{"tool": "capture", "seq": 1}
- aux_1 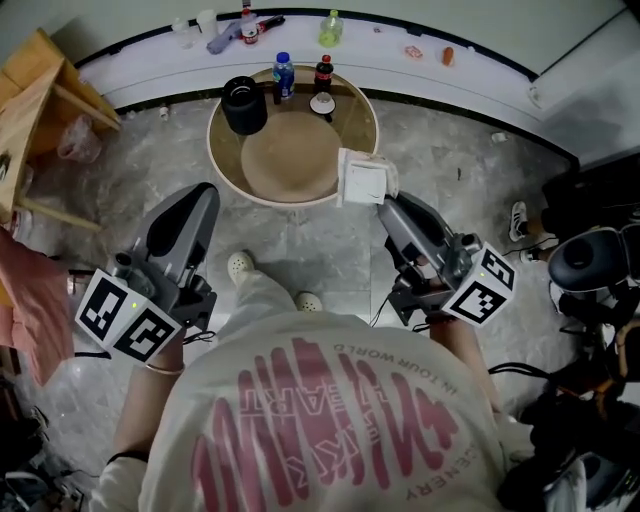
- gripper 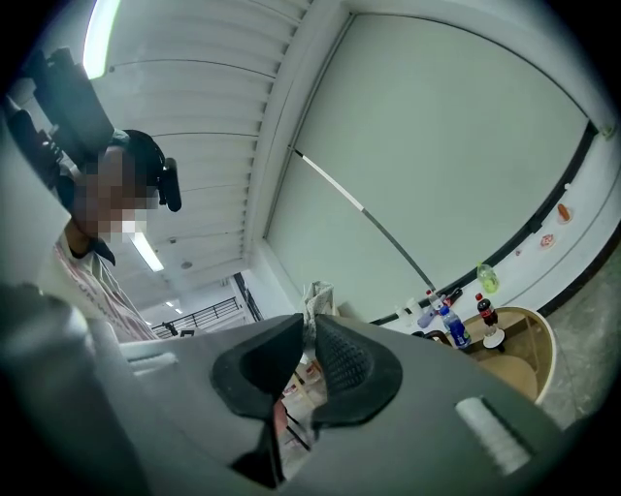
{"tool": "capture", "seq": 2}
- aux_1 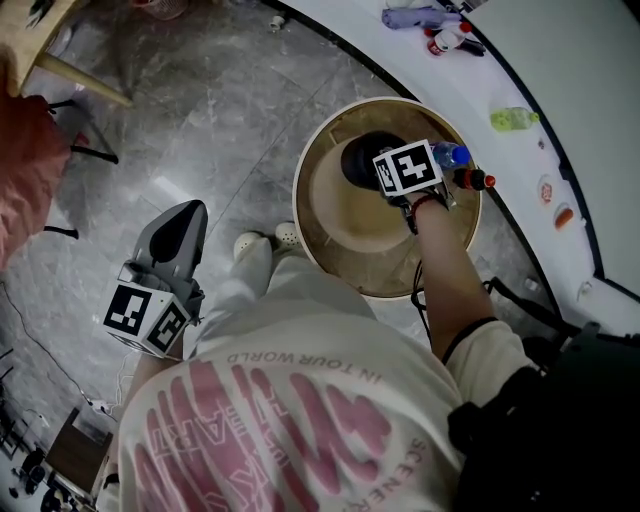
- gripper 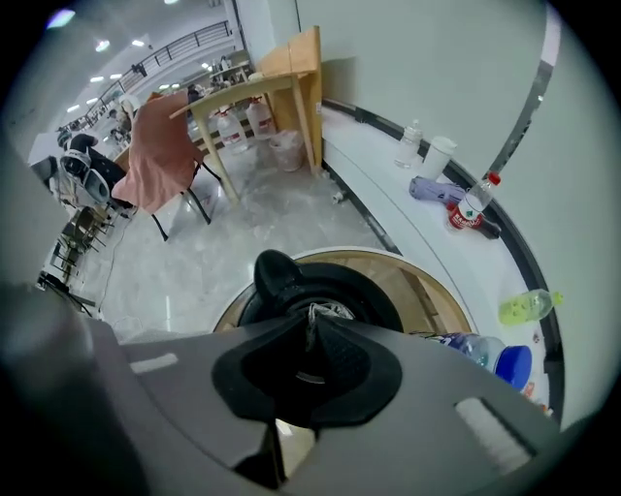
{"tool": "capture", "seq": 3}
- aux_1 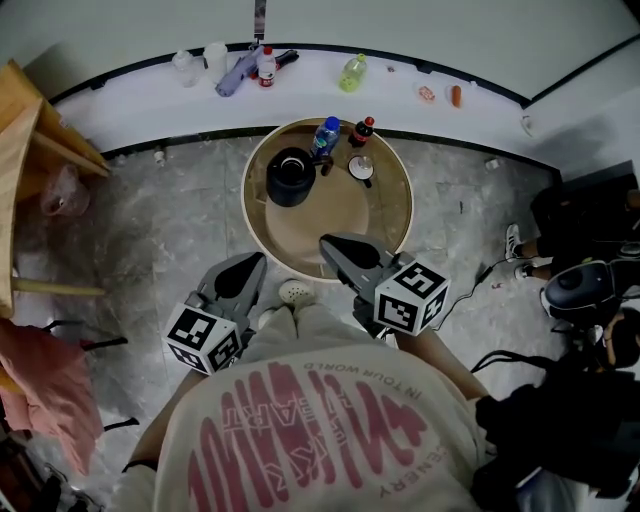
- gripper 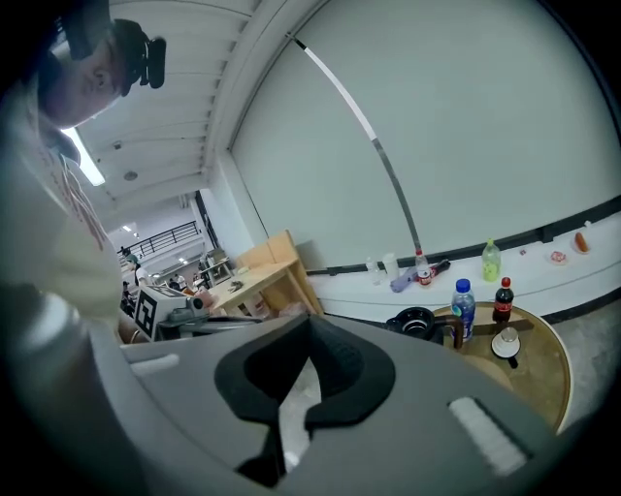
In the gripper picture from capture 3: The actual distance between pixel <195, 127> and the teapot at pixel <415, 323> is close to 2.73 m.
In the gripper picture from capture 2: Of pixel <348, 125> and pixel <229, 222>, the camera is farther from pixel <229, 222>.
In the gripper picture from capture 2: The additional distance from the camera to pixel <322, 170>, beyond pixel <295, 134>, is 0.22 m.
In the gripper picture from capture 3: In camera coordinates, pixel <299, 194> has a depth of 1.30 m.
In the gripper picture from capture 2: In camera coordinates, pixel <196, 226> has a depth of 1.00 m.
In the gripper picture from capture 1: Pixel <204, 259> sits 2.52 m from the camera.
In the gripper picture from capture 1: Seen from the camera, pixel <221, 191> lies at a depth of 1.80 m.
